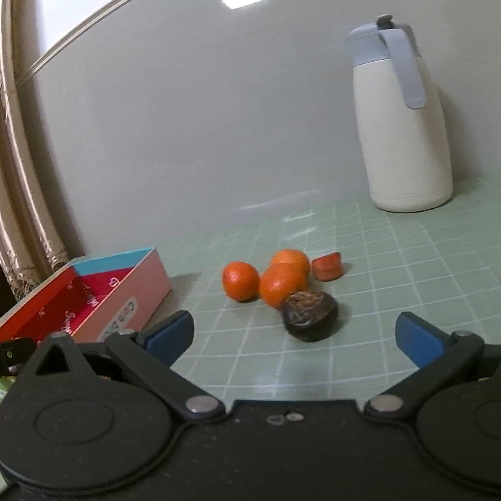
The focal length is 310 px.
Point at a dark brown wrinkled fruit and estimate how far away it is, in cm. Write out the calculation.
Pixel: (308, 314)
Endpoints: (281, 316), (337, 316)
Apparent size = 337 - 281 = 56 px
Physical size ≈ 4.2 cm
Distance from the camera = focal length · physical size / apparent size = 310 · 4.2 / 56 = 23.2 cm
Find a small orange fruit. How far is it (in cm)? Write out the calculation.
Pixel: (239, 276)
Endpoints: (240, 261), (240, 301)
Apparent size = 301 - 261 = 40 px
Physical size ≈ 3.9 cm
Distance from the camera = focal length · physical size / apparent size = 310 · 3.9 / 40 = 30.2 cm
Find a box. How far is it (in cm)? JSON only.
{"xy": [117, 297], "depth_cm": 26.3}
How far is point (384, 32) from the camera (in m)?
0.30
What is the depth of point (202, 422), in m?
0.05
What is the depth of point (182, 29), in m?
0.47
